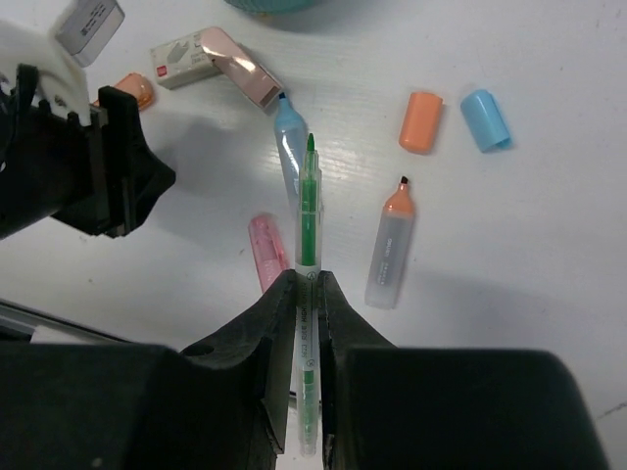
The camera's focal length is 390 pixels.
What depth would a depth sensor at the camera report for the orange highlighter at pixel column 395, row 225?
29.3 centimeters

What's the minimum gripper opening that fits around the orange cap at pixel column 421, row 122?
2.4 centimeters

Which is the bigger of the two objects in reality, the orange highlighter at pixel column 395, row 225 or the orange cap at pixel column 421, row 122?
the orange highlighter

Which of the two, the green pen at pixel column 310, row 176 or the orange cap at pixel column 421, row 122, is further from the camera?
the orange cap

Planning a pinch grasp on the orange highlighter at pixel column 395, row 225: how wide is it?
2.5 centimeters

